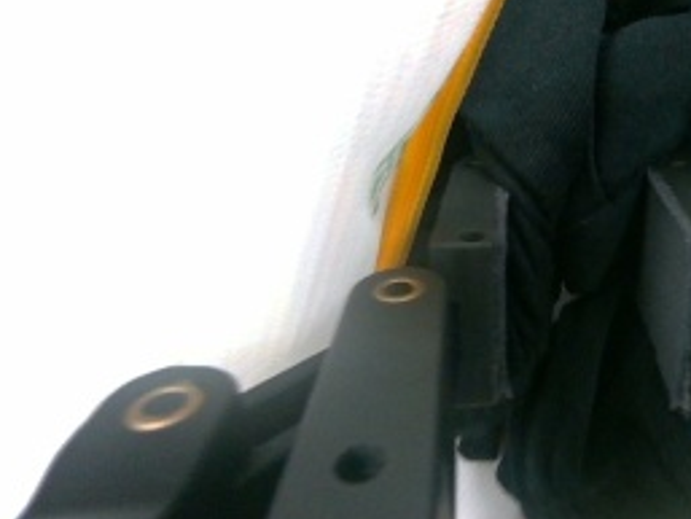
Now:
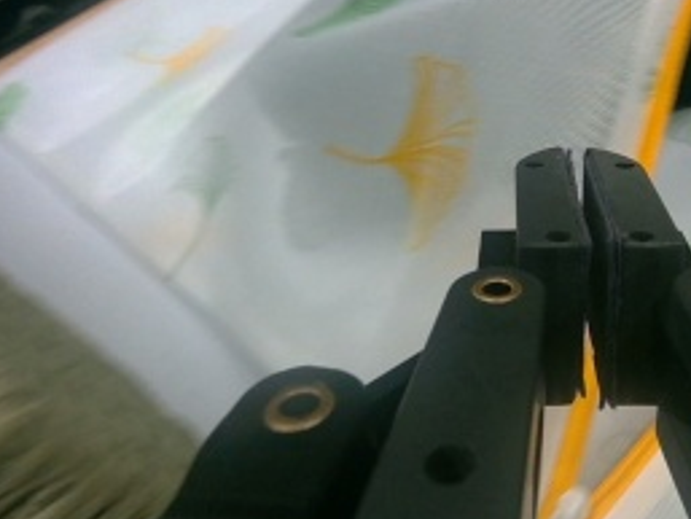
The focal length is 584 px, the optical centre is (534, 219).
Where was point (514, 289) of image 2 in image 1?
on the gripper
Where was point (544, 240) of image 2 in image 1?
on the gripper
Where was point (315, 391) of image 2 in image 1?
on the gripper
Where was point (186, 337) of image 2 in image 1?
out of view
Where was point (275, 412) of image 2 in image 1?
on the gripper
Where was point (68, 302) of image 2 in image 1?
out of view
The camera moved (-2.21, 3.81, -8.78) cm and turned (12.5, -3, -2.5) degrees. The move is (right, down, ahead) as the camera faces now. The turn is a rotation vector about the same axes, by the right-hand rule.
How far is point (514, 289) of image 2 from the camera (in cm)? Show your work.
Match in image 1: it moves with the camera, so can't triangulate
Depth by eye ≈ 7.6 cm
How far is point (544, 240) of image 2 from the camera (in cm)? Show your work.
Match in image 1: it moves with the camera, so can't triangulate
Depth by eye ≈ 8.4 cm
